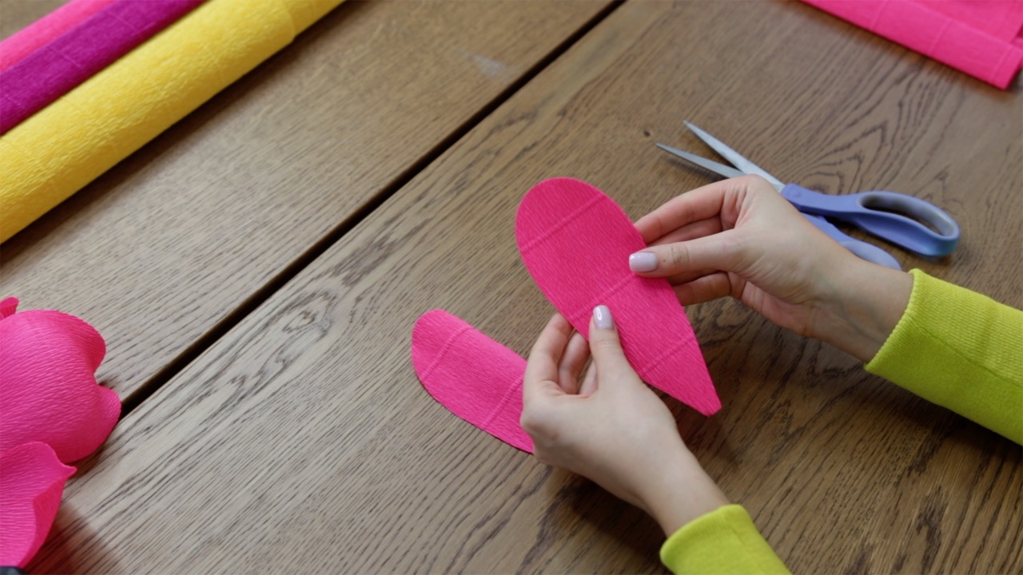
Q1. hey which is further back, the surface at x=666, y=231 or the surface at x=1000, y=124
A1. the surface at x=1000, y=124

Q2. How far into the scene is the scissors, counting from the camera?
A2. 630 mm

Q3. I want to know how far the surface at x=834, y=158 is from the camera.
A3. 675 mm

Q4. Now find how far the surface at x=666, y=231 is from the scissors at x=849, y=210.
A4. 114 mm

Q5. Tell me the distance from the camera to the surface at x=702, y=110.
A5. 697 mm

